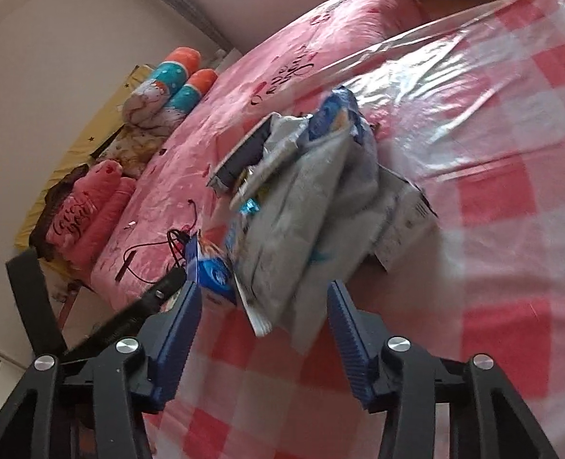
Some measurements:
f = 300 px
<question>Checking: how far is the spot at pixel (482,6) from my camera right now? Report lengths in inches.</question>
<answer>9.1in.</answer>
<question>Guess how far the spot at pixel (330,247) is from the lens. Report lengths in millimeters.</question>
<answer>191mm.</answer>
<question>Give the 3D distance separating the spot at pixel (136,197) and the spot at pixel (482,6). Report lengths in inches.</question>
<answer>67.6in.</answer>
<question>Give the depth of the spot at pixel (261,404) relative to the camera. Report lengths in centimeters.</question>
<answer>20.2cm.</answer>
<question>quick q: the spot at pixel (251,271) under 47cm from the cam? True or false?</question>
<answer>True.</answer>
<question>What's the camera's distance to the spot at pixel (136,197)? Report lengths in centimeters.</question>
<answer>155.1cm.</answer>
